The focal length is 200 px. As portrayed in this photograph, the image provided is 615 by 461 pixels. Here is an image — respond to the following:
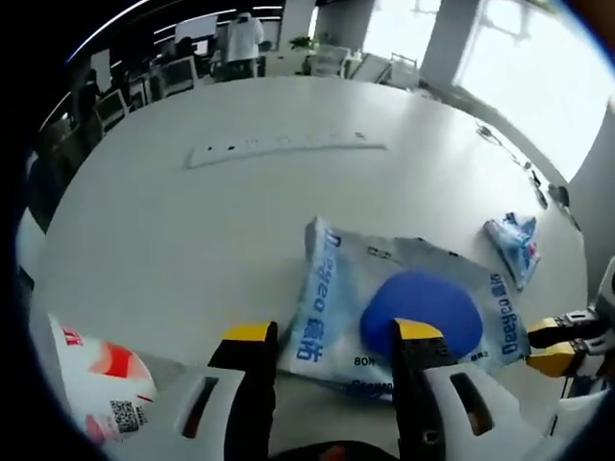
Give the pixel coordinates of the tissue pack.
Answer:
(514, 245)

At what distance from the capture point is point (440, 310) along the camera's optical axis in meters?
0.132

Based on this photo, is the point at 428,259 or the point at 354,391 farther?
the point at 428,259

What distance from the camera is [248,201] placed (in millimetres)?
187

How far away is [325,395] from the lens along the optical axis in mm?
101

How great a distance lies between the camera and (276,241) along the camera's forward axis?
0.541 ft

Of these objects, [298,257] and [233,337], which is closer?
[233,337]

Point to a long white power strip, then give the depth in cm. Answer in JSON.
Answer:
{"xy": [288, 149], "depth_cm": 25.1}

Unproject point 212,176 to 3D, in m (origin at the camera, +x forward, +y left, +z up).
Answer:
(0.203, 0.132, 0.070)

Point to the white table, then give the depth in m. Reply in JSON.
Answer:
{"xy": [192, 221], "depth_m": 0.164}

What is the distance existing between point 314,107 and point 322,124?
10.1 cm

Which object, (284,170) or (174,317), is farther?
(284,170)

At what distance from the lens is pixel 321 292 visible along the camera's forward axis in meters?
0.126

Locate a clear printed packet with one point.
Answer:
(332, 288)

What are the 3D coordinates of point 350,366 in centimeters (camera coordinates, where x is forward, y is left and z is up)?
(10.7, -1.5, -8.0)

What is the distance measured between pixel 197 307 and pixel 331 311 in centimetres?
9.7

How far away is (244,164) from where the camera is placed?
221 mm

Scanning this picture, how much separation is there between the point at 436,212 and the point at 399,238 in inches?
3.76

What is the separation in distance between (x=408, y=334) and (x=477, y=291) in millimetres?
119

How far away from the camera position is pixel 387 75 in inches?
54.35

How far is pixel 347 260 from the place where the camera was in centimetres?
14.4
